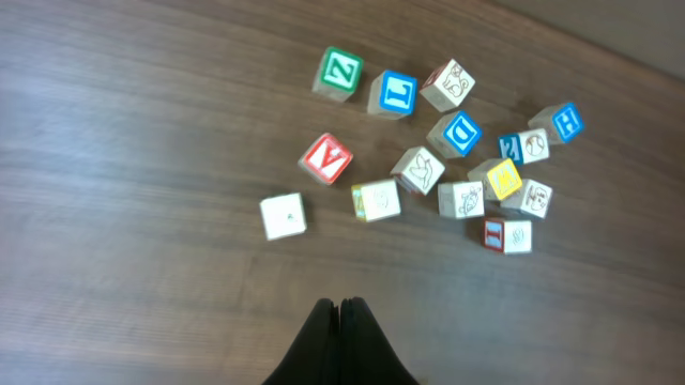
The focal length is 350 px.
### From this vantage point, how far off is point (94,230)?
263 millimeters

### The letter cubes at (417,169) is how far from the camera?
293 millimeters

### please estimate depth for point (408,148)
323 millimeters

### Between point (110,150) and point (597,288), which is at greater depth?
point (597,288)

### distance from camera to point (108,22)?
262 millimeters

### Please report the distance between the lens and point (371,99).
304 millimeters

